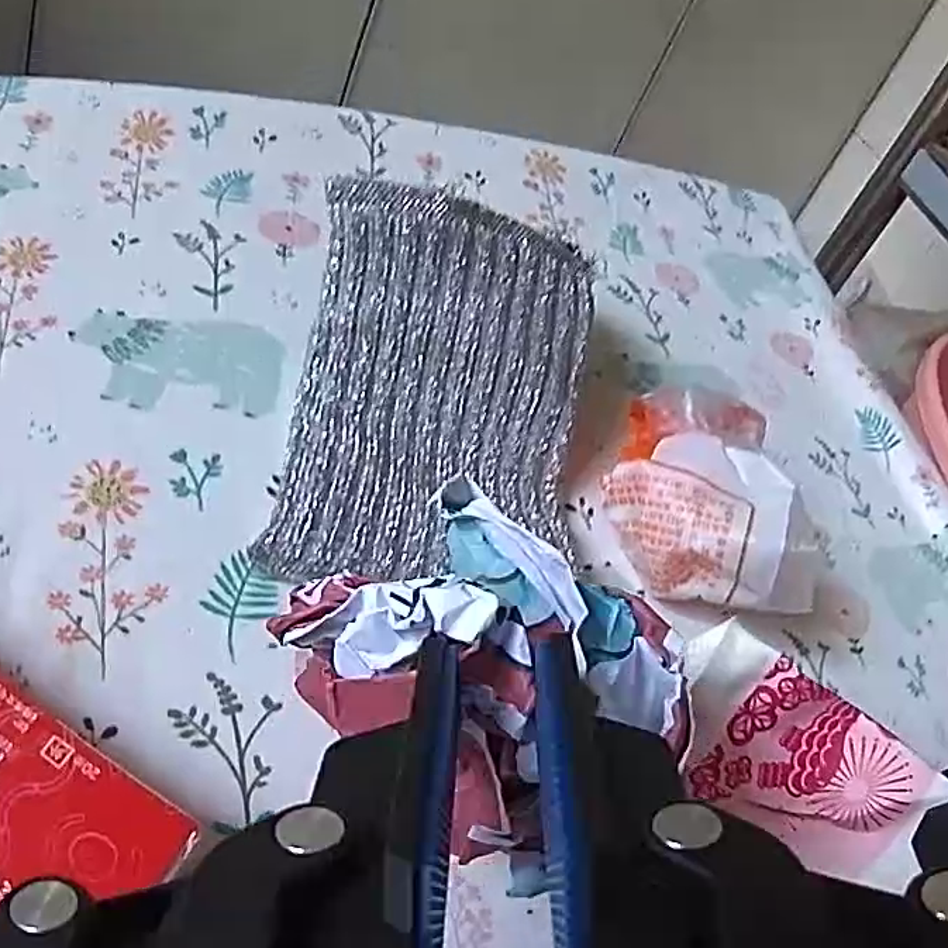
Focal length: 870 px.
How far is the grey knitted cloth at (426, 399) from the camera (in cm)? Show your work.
True size ≈ 8.0 cm
Opposite edges: (302, 372), (570, 432)
Size in pixels = √((570 − 302)² + (432 − 372)²) = 275 px
Distance = focal length × true size / size in pixels = 870 × 8.0 / 275 = 25.3 cm
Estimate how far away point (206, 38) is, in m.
0.886
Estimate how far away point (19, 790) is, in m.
0.128
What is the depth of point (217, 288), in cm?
26.5
